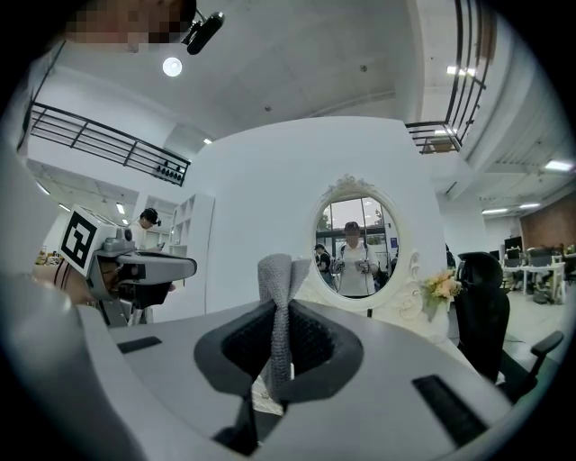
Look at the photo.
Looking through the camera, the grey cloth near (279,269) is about 4.3 inches away.
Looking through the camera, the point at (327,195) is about 29.9 inches away.
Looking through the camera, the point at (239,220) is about 45.7 inches away.
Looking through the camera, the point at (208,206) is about 56.7 inches away.
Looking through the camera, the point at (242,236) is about 43.1 inches away.
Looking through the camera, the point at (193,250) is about 49.5 inches away.
